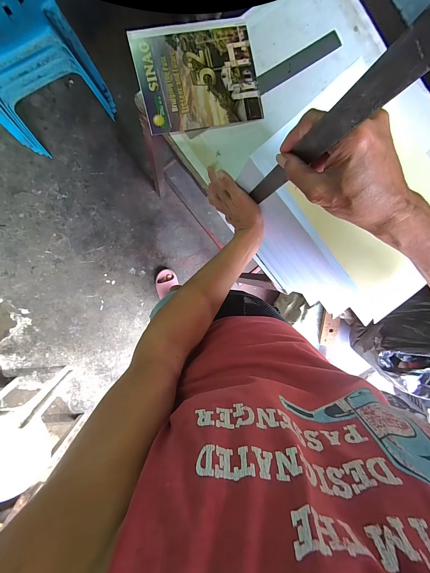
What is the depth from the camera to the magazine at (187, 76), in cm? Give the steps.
Edges: (138, 83), (253, 61)
Real span parallel to the image plane ≈ 27.8 cm
Span in pixels = sqrt((253 - 138)^2 + (83 - 61)^2) = 117 px
Focal length ≈ 250 px
Depth = focal length * real span / span in pixels = 250 * 27.8 / 117 = 59.4 cm
